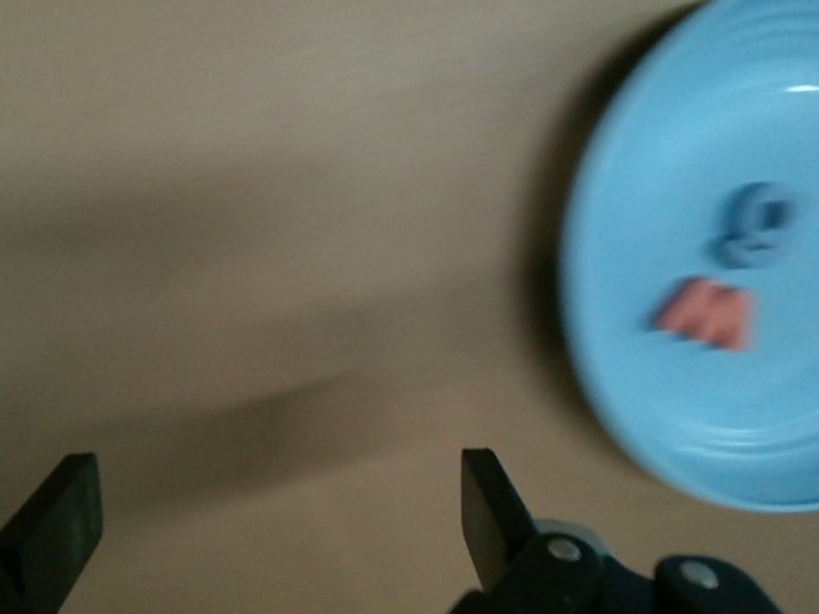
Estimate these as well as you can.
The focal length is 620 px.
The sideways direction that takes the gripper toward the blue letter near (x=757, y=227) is right.
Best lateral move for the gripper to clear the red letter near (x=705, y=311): left.
